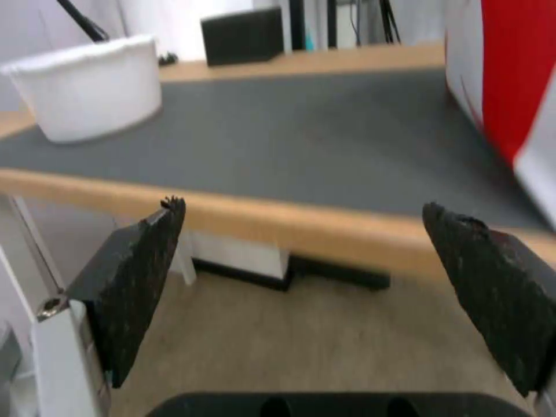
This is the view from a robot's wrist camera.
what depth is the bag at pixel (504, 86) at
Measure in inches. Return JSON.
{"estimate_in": 7.8}

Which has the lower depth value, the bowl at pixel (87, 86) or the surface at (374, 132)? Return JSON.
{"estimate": "surface at (374, 132)"}

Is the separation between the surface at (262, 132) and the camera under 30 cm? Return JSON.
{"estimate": false}

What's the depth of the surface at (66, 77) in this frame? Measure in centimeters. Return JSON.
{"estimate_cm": 38.9}

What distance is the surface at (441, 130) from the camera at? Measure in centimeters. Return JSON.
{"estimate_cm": 30.1}

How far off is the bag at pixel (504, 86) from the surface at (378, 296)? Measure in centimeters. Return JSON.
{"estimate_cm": 105.5}

